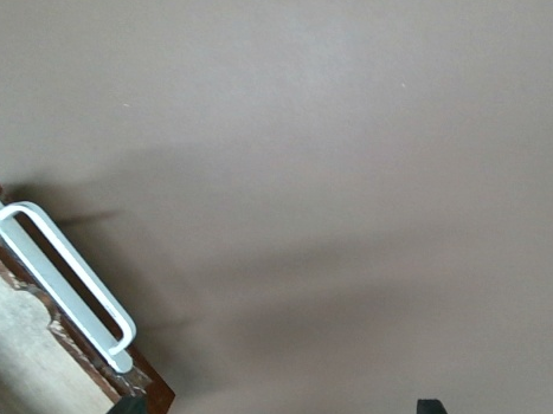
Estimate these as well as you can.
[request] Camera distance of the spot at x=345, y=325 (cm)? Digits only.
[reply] 60.2
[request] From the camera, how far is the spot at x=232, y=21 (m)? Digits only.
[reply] 0.549
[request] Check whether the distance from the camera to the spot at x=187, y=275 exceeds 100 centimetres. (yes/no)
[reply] No.
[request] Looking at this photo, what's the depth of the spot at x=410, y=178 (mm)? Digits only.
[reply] 565
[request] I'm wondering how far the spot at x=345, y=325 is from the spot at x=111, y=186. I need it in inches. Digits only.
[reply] 13.7
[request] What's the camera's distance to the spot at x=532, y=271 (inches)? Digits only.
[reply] 22.6
